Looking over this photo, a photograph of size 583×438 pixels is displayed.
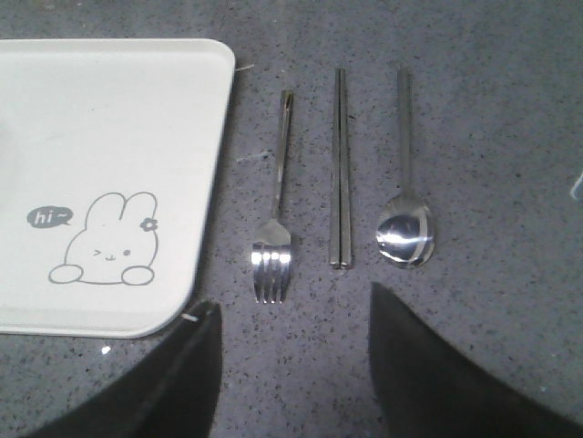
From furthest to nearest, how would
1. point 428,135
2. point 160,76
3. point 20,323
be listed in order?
point 160,76 → point 428,135 → point 20,323

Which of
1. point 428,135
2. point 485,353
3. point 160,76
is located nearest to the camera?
point 485,353

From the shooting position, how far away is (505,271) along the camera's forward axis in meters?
0.27

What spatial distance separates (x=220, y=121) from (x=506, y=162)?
8.26 inches

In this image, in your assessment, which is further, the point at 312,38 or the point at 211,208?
the point at 312,38

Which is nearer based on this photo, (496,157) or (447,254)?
(447,254)

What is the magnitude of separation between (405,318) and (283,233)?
202 millimetres

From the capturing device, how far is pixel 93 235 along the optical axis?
303 mm

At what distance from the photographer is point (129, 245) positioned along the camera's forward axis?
29.8 centimetres

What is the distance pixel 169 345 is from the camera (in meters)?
0.09

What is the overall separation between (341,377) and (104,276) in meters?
0.16

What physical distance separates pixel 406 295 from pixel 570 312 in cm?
9.1

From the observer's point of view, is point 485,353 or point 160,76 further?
point 160,76

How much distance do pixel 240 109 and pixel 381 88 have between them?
0.381 ft

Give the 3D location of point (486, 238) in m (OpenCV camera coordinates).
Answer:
(0.126, 0.019, 0.286)

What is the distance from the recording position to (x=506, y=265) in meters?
0.28

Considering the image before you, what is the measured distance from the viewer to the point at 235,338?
0.853 ft

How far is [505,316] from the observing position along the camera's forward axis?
0.846ft

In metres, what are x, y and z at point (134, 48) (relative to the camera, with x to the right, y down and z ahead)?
(-0.139, -0.144, 0.407)

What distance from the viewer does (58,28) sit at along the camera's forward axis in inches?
17.36

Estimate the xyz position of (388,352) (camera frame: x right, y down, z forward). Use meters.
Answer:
(0.021, 0.031, 0.096)

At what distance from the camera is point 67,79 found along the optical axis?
39.6 cm

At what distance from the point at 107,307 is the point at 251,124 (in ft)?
0.56
